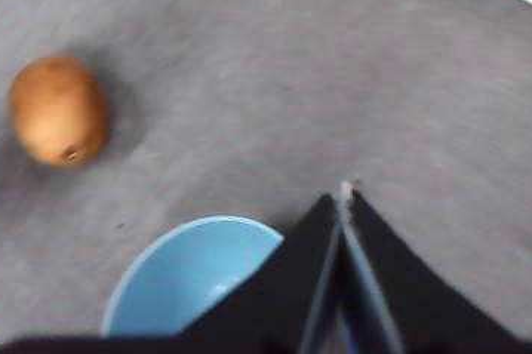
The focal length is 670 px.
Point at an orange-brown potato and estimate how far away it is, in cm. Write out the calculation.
Position in the image: (58, 108)
Endpoints: (43, 56), (74, 165)
Apparent size = sqrt((74 - 43)^2 + (165 - 56)^2) = 113 px
True size ≈ 8.1 cm
Distance from the camera = focal length * true size / apparent size = 670 * 8.1 / 113 = 48.0 cm
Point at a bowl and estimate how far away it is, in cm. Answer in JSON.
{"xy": [190, 276], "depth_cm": 39.7}
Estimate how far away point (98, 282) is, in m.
0.44
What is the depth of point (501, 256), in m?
0.38
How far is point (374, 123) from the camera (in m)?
0.44
